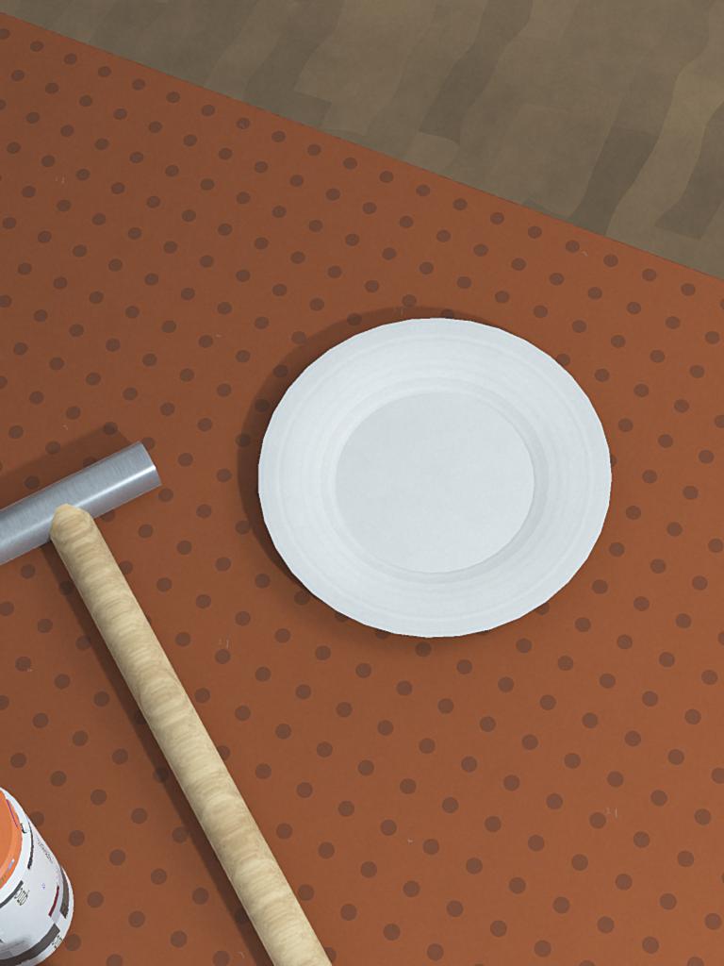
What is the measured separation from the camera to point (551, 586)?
1.077m

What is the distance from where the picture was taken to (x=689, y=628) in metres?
1.080

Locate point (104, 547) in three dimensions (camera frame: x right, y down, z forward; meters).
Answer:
(-0.139, 0.035, 1.091)

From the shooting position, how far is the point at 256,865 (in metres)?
1.008

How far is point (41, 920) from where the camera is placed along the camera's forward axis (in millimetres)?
969

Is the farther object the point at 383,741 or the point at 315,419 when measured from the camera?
the point at 315,419

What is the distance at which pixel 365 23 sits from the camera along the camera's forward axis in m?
2.244

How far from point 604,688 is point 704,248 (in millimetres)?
1119

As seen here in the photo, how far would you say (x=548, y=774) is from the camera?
104.8 cm

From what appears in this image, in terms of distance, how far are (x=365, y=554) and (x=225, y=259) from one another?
0.208 m

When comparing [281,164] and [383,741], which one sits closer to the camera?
[383,741]

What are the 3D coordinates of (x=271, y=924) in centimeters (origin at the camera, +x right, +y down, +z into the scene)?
(-4.4, 21.7, 99.6)

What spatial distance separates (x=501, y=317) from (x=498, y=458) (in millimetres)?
92

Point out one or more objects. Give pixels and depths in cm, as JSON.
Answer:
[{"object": "plate", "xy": [435, 477], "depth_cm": 111.9}]

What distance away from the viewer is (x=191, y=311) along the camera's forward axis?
1.174m

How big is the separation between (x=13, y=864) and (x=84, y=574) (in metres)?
0.215

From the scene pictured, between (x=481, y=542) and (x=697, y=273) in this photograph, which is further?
(x=697, y=273)

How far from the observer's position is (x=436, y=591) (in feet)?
3.557
